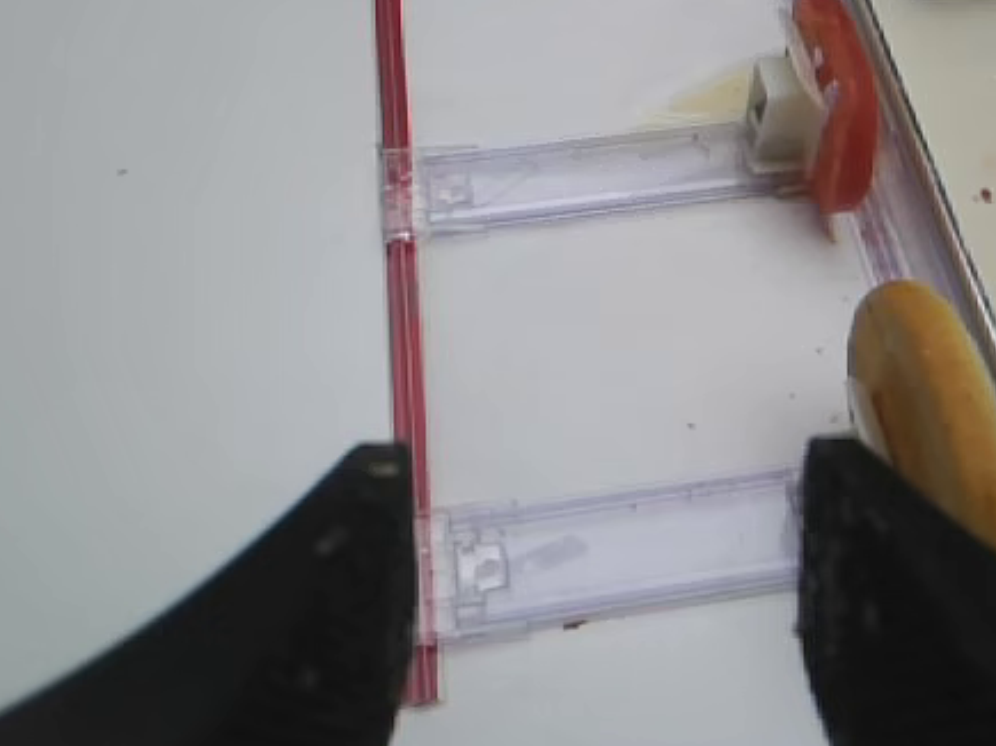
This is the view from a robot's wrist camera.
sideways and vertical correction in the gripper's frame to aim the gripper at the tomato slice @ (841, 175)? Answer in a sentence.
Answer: To center the tomato slice @ (841, 175) on the tool axis, the gripper moves 77 mm right and 34 mm down.
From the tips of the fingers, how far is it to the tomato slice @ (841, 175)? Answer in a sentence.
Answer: The tomato slice @ (841, 175) sits 253 mm from the gripper's fingertips.
